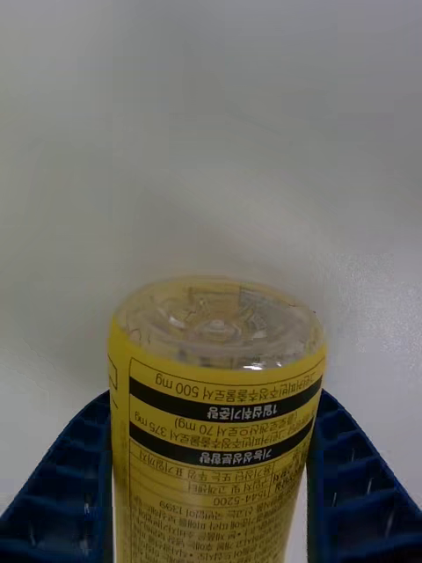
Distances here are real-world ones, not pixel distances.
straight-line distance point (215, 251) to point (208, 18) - 2.9 inches
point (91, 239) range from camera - 5.3 inches
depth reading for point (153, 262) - 5.3 inches
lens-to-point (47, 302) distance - 5.8 inches
